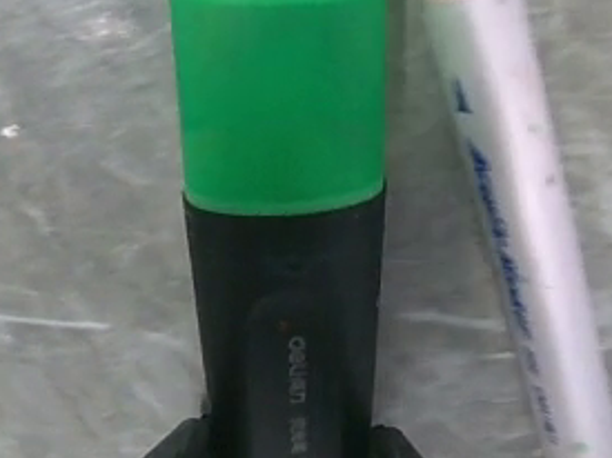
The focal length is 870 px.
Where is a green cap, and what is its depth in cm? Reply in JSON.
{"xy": [279, 5], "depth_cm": 9.5}
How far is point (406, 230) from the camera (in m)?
0.133
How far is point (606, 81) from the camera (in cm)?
12.0
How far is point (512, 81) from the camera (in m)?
0.110
